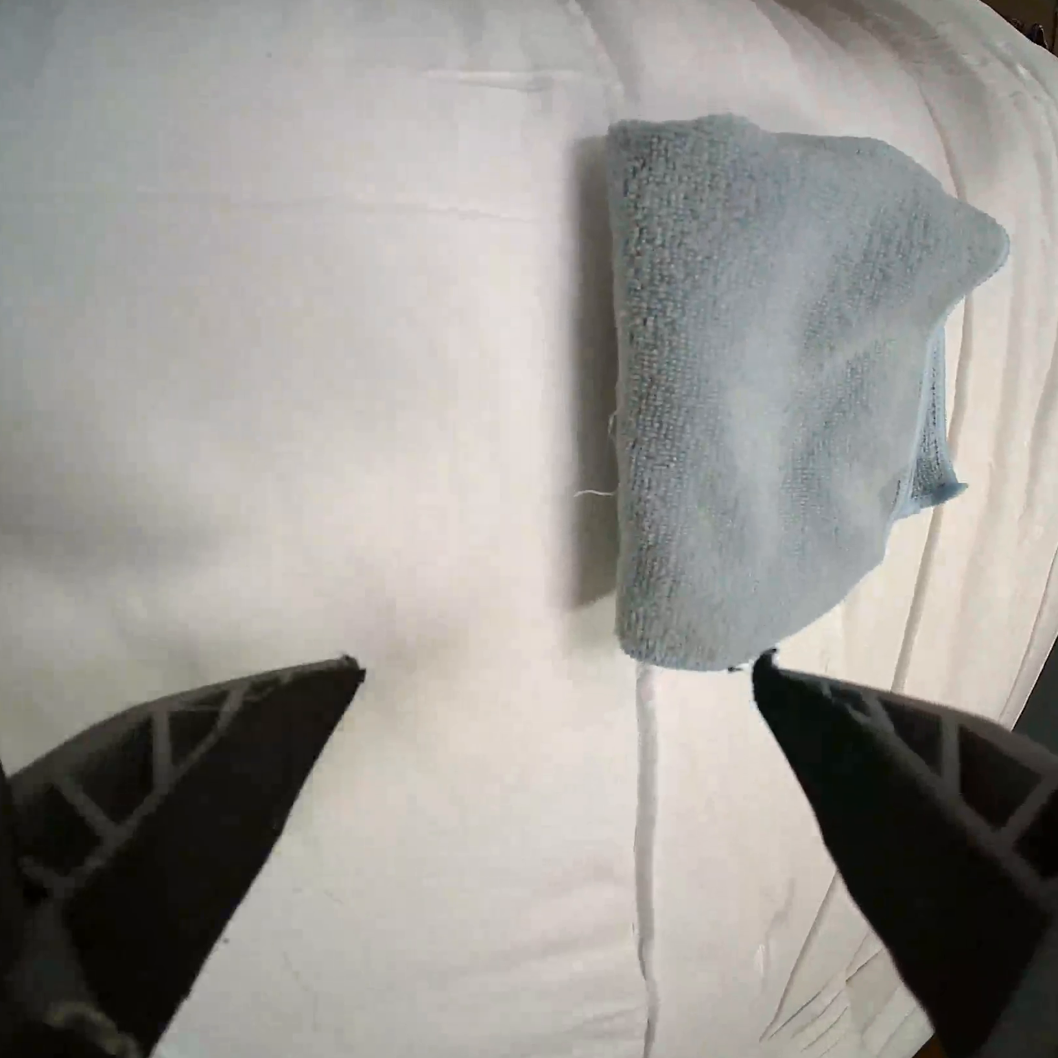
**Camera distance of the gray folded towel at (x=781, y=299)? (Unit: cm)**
18.3

